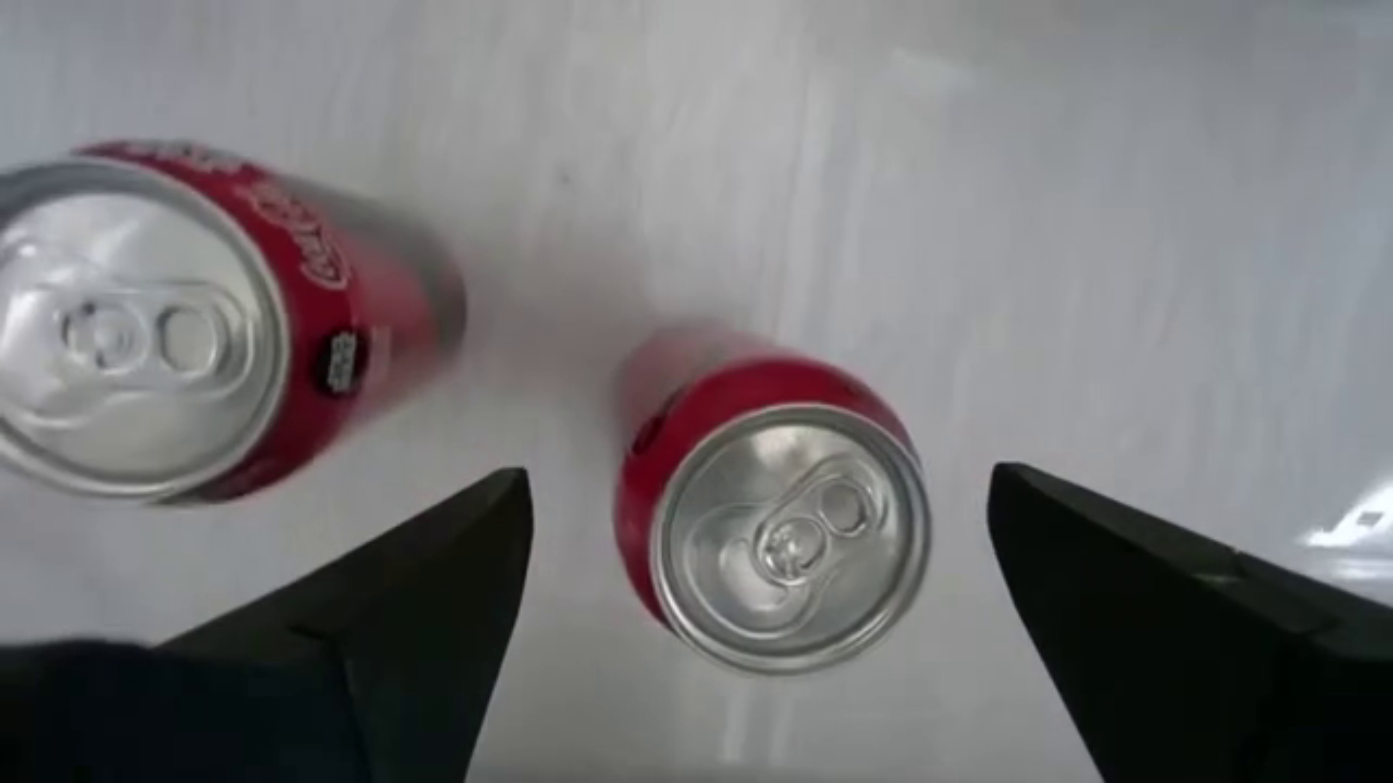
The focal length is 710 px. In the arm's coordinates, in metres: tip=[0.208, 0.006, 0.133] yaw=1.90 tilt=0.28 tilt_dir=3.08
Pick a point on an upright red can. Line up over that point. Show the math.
Upright red can: at (775, 512)
Spot straight below the gripper: (741, 487)
Error right in the image ~ 0.006 m
Error up in the image ~ -0.004 m
Image right, in the arm's axes = (cos(yaw), sin(yaw)) = (cos(1.90), sin(1.90)) = (-0.323, 0.946)
Image up, in the arm's axes = (-sin(yaw), cos(yaw)) = (-0.946, -0.323)
Move = error right * image right + error up * image up = 0.006 * (-0.323, 0.946) + (-0.004) * (-0.946, -0.323) = (0.002, 0.007) m
Goal = tip + move = (0.208, 0.006) + (0.002, 0.007) = (0.210, 0.013) m
Length of the move = sqrt(0.002**2 + 0.007**2) = 0.007 m
Lined up to begin with (within 0.02 m)? 0.007 < 0.02, so yes
